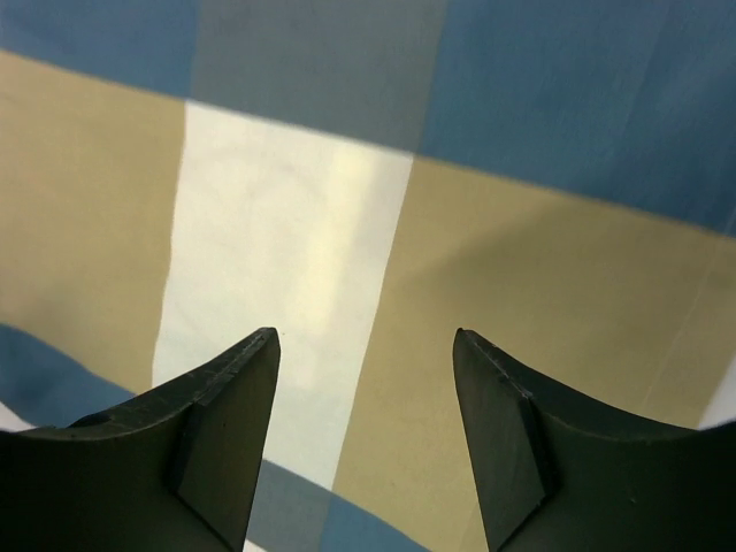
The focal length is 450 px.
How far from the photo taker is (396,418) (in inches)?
9.46

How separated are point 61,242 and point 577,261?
32.0cm

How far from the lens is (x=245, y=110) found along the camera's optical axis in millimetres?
240

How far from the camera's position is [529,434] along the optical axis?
80mm

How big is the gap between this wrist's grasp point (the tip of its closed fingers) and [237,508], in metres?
0.06

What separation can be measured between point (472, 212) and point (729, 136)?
99 millimetres

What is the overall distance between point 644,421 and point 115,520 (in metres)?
0.08

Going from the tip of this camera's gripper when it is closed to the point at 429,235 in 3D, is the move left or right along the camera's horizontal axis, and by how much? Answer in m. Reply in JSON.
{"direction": "right", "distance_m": 0.031}

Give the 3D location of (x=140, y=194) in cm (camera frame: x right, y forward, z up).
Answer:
(-13.6, 27.5, 4.8)

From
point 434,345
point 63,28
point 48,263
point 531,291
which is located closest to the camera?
point 531,291

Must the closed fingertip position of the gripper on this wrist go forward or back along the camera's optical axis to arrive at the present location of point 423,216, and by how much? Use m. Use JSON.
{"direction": "forward", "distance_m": 0.067}

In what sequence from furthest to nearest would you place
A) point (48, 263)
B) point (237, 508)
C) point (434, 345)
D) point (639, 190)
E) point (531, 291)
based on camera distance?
point (48, 263)
point (434, 345)
point (531, 291)
point (639, 190)
point (237, 508)

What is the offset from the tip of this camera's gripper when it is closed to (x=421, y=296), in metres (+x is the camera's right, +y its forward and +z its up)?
(0.028, 0.075, 0.010)

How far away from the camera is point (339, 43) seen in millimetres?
216

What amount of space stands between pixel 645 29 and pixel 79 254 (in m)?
0.34

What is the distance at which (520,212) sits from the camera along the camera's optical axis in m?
0.20

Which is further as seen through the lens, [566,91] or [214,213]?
[214,213]

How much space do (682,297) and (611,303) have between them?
0.03 meters

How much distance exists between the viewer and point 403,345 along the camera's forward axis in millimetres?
232

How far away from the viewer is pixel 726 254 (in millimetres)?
176

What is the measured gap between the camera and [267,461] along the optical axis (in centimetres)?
27.7

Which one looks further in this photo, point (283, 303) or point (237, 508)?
point (283, 303)

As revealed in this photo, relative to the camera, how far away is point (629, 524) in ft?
0.18

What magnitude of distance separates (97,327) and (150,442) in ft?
0.94

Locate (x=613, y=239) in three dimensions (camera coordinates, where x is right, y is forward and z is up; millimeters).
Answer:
(105, 189, 15)

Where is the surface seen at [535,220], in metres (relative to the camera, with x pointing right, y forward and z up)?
(0.076, 0.199, 0.024)

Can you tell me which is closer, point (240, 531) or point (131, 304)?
point (240, 531)
